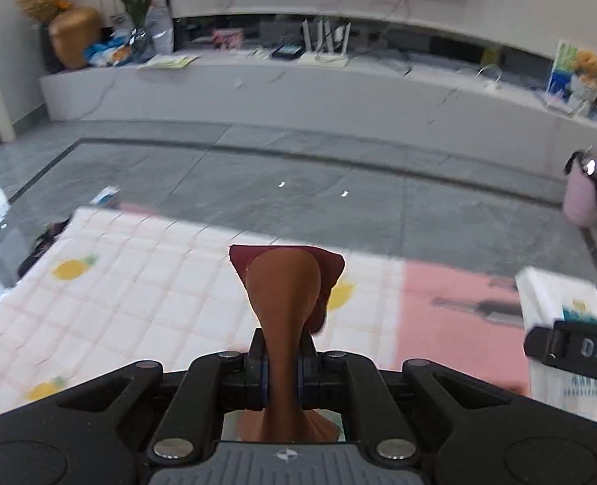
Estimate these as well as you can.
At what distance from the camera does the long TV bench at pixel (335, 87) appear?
1.4 m

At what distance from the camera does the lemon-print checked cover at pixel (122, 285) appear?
0.4 m

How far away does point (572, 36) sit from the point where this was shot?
1.1 m

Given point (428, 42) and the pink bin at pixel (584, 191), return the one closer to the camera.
the pink bin at pixel (584, 191)

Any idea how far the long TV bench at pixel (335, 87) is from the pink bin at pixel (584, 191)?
1.0 m

